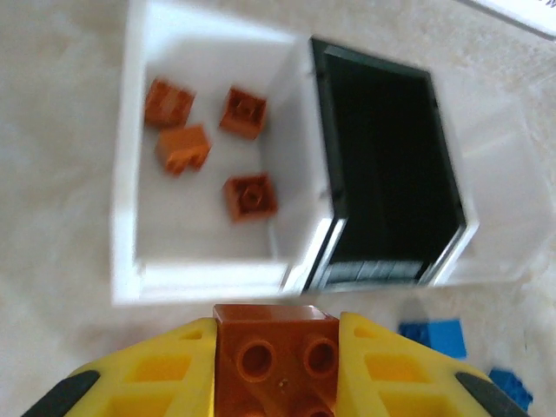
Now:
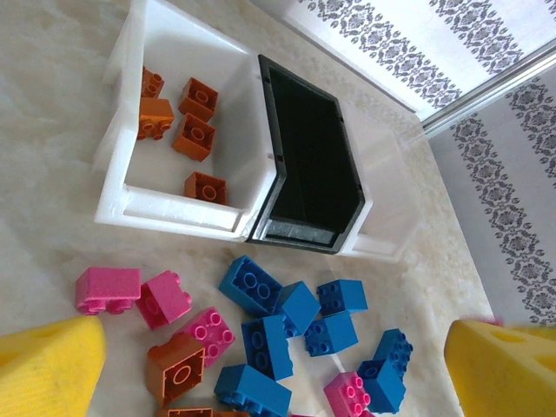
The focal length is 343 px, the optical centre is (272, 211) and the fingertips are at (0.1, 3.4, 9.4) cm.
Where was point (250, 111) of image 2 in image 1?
[300, 127]
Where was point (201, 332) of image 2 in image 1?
out of view
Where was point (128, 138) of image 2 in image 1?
[125, 220]
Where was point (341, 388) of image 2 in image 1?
out of view
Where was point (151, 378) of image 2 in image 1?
out of view
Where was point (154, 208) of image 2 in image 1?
[178, 281]
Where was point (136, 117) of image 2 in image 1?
[134, 192]
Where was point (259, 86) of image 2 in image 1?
[310, 88]
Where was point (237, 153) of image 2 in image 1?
[288, 177]
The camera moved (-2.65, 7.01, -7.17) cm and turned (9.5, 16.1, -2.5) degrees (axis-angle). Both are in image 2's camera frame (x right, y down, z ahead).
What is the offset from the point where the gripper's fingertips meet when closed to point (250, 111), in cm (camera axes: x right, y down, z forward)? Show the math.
In image 1: (300, 127)
Lens distortion: small
Without the rotation = (300, 127) rotated by (-9.5, -16.1, 2.5) degrees = (205, 184)
Shift in y = 184 - 111 = 73 px
Pixels from centre = 184 - 211 = -27 px
Depth = (focal length * move down - pixels from centre * move ahead) / shift = (343 * 7.01 - (-27) * (-7.17)) / 73 = (2404.43 - 193.59) / 73 = 2210.84 / 73 = 30.3 cm
Right of the camera = (x - centre x) * depth / focal length = (250 - 272) * 30.3 / 343 = -1.9 cm
Down from the camera = (y - centre y) * depth / focal length = (111 - 211) * 30.3 / 343 = -8.8 cm
Offset = (right, down, depth) - fingertips = (-1.9, -8.8, 30.3) - (0.1, 3.4, 9.4) = (-2.0, -12.2, 20.9) cm
Is that point where the fingertips would close? no
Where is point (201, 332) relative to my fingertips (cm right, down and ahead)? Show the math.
In image 1: out of view, so can't triangulate
Depth ≈ 24.4 cm
Right of the camera = (x - centre x) * depth / focal length = (201 - 272) * 24.4 / 343 = -5.1 cm
Down from the camera = (y - centre y) * depth / focal length = (332 - 211) * 24.4 / 343 = 8.6 cm
Offset = (right, down, depth) - fingertips = (-5.1, 8.6, 24.4) - (0.1, 3.4, 9.4) = (-5.2, 5.2, 15.0) cm
Is that point where the fingertips would close? no
